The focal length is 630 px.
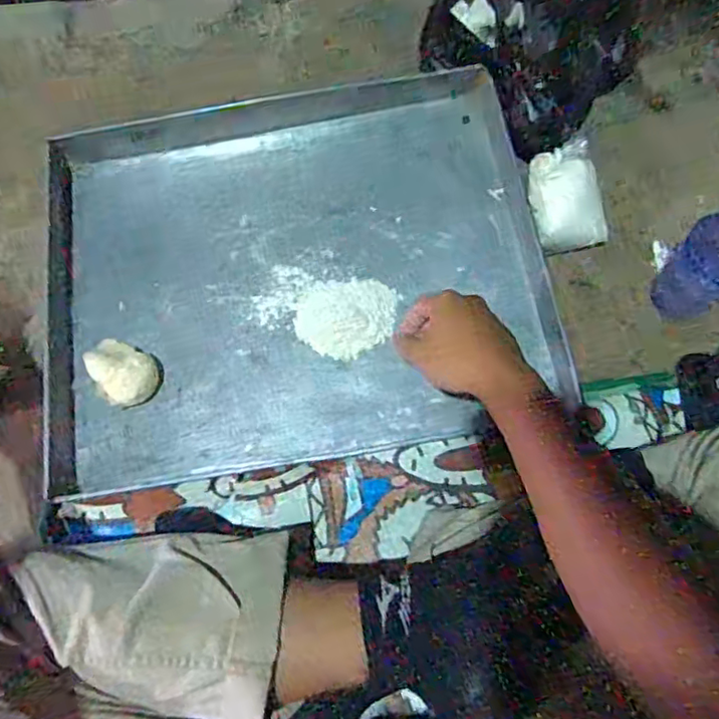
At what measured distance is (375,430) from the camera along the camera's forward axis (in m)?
0.635

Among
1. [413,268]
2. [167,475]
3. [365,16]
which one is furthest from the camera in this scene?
[365,16]

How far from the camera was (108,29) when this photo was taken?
814mm

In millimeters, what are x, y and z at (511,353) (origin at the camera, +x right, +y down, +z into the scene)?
(121, -4, 500)

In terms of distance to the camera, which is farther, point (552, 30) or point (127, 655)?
point (552, 30)

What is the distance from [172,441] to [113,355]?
10.4cm

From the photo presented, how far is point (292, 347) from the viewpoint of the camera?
2.185 feet

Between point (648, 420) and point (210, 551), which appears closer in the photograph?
point (210, 551)

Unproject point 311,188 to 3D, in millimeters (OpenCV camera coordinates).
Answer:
(-55, -197, 722)

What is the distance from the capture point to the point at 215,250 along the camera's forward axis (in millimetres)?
706

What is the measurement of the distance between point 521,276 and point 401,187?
0.172 m

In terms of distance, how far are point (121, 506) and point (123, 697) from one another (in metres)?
0.206

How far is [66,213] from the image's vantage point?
70.3 centimetres

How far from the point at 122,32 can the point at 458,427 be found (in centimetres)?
66.4

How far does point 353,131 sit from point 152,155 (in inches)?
9.31

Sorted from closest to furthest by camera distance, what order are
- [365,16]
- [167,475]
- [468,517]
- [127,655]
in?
[127,655] → [468,517] → [167,475] → [365,16]

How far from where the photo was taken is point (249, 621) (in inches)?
18.23

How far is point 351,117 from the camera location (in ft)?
2.448

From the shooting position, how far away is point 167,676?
0.447 metres

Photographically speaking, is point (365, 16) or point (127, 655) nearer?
point (127, 655)

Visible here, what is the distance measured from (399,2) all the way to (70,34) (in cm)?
42.9

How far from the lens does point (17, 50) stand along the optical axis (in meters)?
0.818

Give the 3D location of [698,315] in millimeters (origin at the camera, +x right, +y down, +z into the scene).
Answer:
(365, -47, 675)
